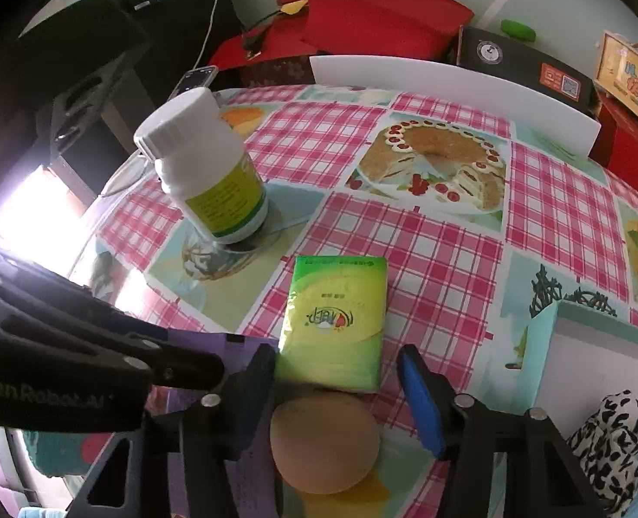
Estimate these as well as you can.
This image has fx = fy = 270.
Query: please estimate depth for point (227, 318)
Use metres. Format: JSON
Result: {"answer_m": 0.154}
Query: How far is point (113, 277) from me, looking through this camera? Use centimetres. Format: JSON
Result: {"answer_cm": 20.2}
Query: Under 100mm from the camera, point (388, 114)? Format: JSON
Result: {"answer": false}
